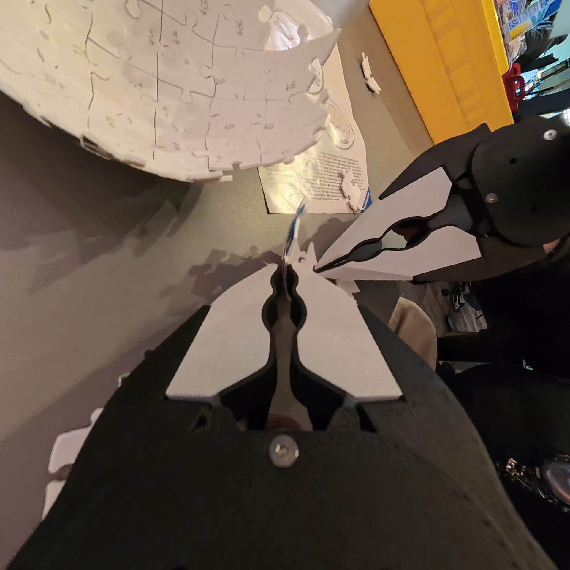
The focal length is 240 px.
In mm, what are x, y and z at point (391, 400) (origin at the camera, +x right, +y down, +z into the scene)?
(28, 30, 62)

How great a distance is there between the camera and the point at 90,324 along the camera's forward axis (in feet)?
0.319

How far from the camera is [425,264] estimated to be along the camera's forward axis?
0.511 ft

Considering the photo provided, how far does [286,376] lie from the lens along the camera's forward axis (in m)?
0.156

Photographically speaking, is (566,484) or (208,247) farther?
(566,484)

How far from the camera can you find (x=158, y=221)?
0.390 ft

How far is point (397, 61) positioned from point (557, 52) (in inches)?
208.44

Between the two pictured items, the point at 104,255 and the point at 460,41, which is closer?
the point at 104,255

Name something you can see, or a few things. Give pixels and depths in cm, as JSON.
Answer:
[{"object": "part-built puzzle ball", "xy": [172, 92], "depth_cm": 12.7}, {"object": "yellow bin", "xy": [447, 68], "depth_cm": 34.3}]

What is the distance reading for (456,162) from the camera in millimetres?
148

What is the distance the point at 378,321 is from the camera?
0.087 meters

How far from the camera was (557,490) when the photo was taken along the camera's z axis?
159mm

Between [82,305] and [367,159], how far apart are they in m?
0.285

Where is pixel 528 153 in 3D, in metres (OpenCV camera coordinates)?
(0.139, -0.075, 0.137)

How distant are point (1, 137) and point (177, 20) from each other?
0.321 feet

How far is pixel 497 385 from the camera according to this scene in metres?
0.257

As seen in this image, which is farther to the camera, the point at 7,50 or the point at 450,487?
the point at 7,50

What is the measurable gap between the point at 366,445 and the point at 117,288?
11.0 cm
